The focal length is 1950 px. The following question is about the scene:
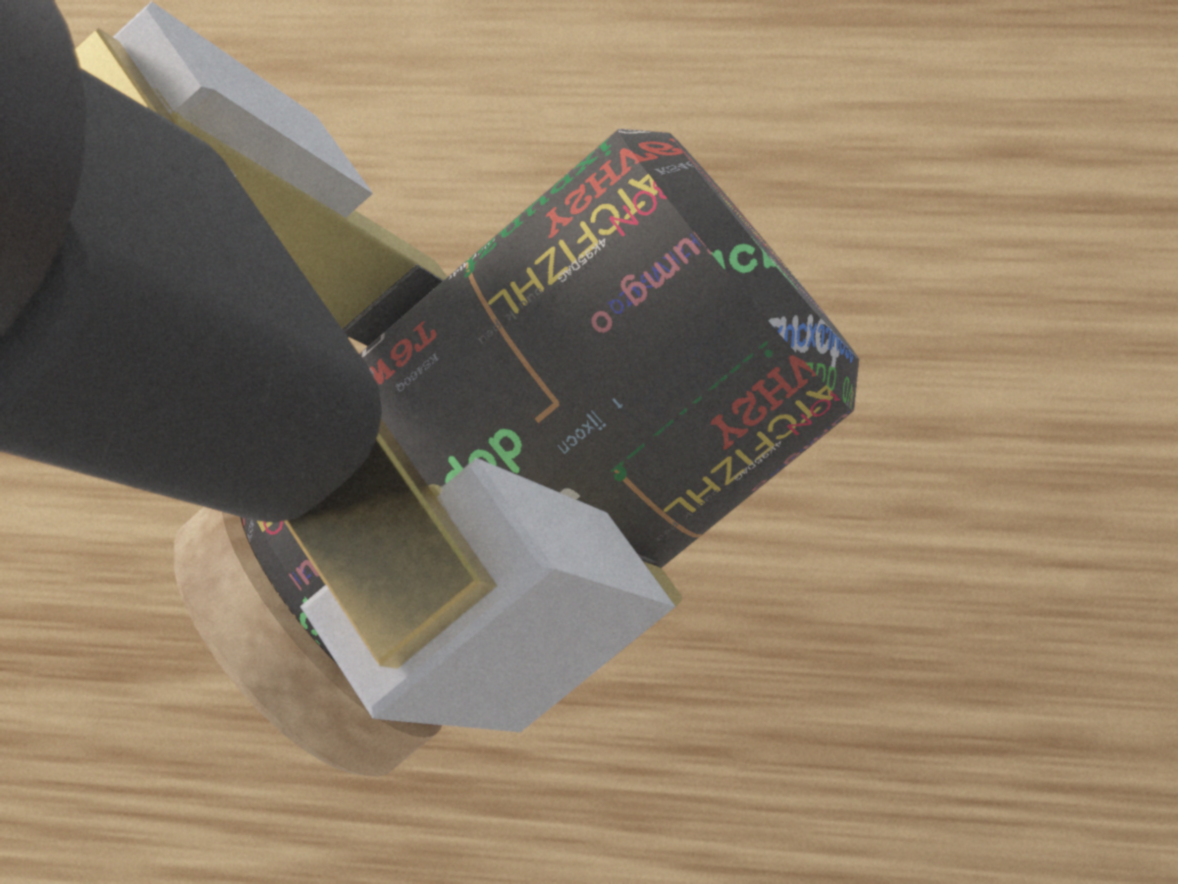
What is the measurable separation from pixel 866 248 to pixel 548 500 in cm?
42.4

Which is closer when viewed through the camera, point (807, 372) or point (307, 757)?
point (807, 372)

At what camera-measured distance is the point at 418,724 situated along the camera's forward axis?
331 millimetres

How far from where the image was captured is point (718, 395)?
0.991 ft

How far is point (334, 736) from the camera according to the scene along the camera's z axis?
320 mm

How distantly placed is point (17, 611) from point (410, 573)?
554 millimetres

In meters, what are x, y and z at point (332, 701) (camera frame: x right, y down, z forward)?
(-0.042, 0.042, 0.317)

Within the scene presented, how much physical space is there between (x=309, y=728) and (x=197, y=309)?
0.136 m

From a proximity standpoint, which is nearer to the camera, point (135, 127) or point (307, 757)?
point (135, 127)

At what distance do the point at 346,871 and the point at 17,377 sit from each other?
594 millimetres

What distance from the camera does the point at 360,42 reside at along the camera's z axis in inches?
26.62

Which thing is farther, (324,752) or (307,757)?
(307,757)

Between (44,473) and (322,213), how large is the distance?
465mm

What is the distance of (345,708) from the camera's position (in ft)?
1.043

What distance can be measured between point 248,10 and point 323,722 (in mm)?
419

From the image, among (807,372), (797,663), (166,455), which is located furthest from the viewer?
(797,663)

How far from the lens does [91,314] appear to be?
0.585 feet

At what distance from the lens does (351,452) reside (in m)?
0.230

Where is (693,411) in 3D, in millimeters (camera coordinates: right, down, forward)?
(16, -5, 303)

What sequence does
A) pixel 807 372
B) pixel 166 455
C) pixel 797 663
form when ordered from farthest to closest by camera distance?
pixel 797 663 > pixel 807 372 > pixel 166 455

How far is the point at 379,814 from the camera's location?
73.7 cm

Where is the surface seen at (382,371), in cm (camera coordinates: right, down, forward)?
(-3.4, -1.1, 31.7)

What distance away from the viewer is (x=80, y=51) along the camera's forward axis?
0.260 metres
